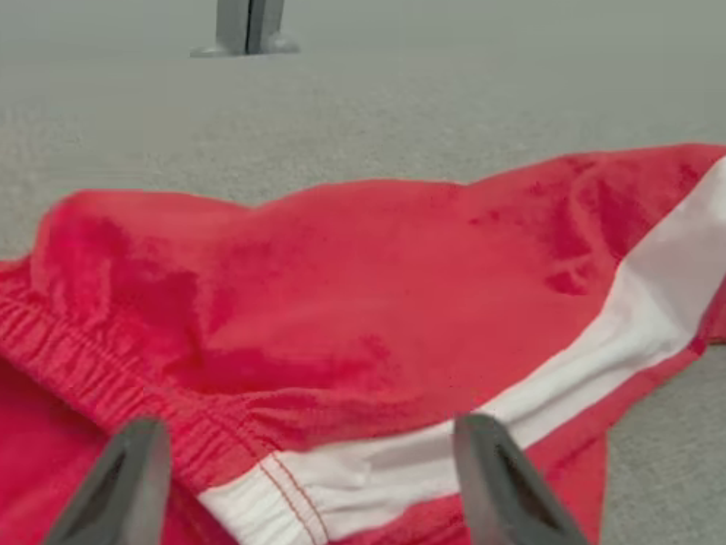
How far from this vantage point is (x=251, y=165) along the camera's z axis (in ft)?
0.970

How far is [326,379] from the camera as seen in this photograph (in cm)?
16.7

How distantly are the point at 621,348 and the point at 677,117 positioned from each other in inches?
9.51

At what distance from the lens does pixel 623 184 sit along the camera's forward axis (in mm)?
255

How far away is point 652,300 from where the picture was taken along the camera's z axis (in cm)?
23.9

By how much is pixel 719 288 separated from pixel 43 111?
268mm

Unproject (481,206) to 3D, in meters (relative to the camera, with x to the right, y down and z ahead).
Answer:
(0.044, -0.023, 0.274)

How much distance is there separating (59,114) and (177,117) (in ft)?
0.160

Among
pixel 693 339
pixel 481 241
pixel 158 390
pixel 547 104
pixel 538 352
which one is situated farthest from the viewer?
pixel 547 104

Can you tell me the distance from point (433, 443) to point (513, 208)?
0.424 ft

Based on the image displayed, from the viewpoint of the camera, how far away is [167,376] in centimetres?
16.8

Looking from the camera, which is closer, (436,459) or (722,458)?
(436,459)

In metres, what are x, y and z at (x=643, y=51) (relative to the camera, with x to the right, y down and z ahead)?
(0.183, -0.142, 0.501)

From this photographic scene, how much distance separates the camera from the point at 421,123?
35.2 centimetres

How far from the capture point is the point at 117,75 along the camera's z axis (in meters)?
0.349

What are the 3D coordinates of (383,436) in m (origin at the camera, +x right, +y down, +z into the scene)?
(0.005, 0.037, 0.160)

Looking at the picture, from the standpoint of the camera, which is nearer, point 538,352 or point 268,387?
point 268,387

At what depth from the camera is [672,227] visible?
24.2cm

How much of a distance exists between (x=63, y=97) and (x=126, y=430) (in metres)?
0.268

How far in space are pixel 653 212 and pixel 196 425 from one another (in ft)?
0.570

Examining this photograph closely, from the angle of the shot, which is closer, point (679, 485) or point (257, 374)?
point (257, 374)

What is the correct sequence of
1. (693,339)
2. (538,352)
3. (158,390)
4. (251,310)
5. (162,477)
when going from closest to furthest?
(162,477)
(158,390)
(251,310)
(538,352)
(693,339)

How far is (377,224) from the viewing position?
0.806ft
